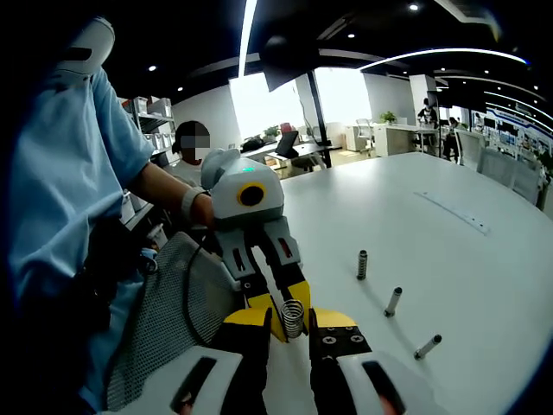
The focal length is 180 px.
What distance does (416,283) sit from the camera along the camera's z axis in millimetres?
240

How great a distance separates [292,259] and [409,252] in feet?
0.90

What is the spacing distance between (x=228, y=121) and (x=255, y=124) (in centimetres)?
66.4

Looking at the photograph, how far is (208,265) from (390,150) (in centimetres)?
398.3

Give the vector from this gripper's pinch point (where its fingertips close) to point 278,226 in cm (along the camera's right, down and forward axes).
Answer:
(-1.2, -5.6, 7.9)

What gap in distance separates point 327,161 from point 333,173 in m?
0.30

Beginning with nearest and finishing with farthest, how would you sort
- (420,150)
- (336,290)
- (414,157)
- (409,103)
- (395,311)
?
(395,311)
(336,290)
(414,157)
(420,150)
(409,103)

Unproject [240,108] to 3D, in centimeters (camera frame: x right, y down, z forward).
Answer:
(-106.4, -264.6, 362.7)

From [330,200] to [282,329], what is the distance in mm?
483

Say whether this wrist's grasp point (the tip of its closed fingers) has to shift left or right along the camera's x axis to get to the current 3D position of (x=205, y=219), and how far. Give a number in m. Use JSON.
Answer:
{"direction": "left", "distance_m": 0.111}

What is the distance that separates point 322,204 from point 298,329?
45.9 centimetres

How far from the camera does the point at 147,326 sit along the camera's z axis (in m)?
0.14

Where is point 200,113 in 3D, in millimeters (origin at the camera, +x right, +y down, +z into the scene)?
(-2076, -2622, 3561)

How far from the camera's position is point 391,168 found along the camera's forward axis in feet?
2.39

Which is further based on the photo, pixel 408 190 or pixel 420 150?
pixel 420 150

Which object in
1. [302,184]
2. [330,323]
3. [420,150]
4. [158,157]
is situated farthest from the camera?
[420,150]

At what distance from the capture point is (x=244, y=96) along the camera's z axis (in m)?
3.50

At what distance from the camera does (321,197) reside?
0.59 m

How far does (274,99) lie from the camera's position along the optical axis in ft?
11.83

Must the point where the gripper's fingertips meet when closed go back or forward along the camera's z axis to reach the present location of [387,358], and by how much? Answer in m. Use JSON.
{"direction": "back", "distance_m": 0.080}

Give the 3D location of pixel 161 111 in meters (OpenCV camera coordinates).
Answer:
(-2.163, -1.891, 2.197)

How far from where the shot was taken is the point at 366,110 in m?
4.01

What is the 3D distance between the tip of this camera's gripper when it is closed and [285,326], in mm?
28

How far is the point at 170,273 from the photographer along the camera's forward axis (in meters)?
0.23

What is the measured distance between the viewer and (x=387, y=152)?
3.17 metres

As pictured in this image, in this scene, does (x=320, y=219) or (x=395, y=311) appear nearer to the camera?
(x=395, y=311)

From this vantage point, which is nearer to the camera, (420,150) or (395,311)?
(395,311)
